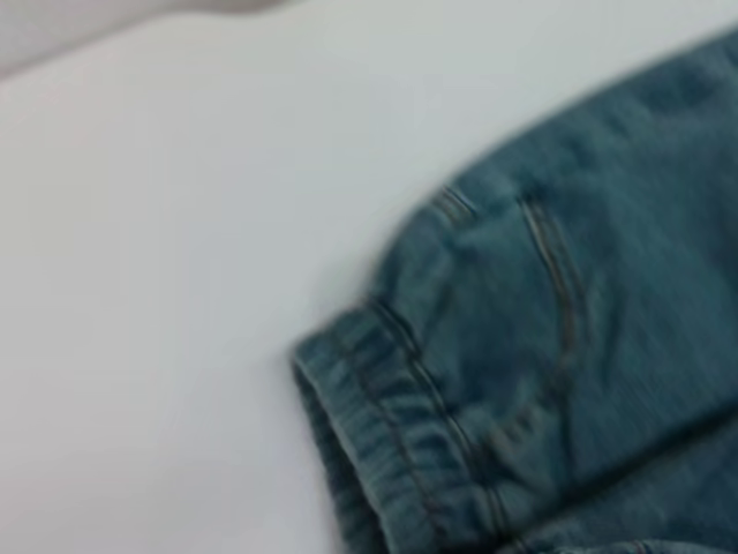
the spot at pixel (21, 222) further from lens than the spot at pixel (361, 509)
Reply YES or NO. YES
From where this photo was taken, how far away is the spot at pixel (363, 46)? about 35.3cm
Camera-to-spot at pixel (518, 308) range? about 26.8cm
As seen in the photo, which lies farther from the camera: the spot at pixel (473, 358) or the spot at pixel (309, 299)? the spot at pixel (309, 299)
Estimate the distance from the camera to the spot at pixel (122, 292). about 31.2cm
